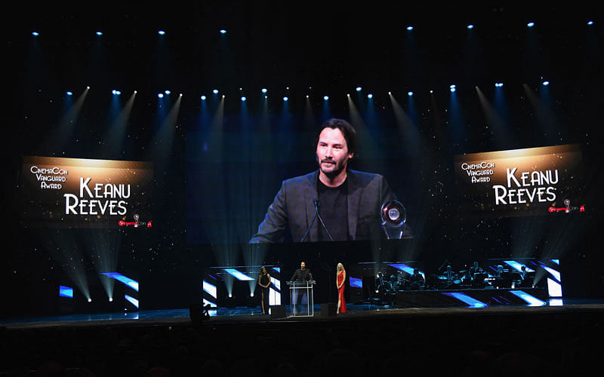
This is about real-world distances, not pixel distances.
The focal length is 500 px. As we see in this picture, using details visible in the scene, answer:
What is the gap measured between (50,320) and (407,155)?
11372mm

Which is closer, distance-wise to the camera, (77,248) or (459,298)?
(459,298)

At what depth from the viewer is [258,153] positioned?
54.4ft

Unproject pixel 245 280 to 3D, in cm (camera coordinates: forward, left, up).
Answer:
(1647, 184, -299)

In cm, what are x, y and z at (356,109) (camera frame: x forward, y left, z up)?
(1702, -185, 266)

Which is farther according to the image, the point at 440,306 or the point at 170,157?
the point at 170,157

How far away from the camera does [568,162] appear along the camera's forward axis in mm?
15477

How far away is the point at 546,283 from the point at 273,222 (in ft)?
28.6

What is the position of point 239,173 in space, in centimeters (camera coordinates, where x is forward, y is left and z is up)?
(1642, 203, 50)

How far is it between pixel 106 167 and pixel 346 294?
8.78 m

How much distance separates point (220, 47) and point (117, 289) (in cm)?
836

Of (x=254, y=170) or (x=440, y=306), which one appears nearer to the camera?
(x=440, y=306)

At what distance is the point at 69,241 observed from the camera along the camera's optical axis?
51.6ft

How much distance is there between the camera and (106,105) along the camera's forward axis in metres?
16.2

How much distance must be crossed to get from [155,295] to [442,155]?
1052 centimetres

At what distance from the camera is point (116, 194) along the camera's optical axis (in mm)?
15984

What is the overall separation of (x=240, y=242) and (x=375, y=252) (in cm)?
438

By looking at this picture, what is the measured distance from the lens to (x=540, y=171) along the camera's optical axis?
51.7 ft

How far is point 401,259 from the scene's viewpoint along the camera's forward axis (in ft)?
54.1

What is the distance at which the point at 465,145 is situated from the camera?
16.7 m

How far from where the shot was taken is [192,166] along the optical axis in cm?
1639
